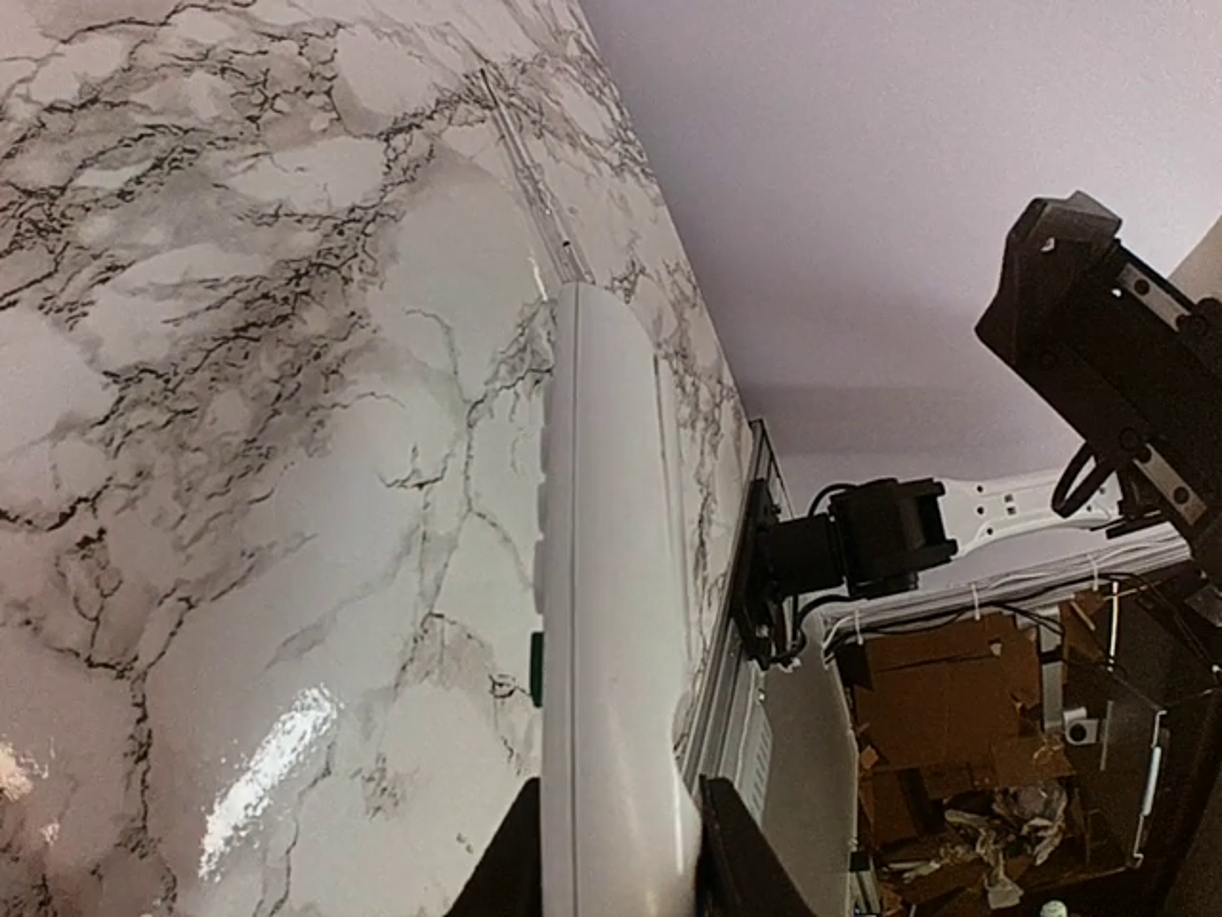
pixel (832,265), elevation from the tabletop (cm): 12.7
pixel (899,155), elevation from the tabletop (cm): 22.8
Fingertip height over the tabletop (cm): 7.8
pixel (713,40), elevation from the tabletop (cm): 9.9
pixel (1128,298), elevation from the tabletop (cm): 23.1
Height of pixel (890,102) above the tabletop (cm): 23.8
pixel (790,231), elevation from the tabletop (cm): 9.7
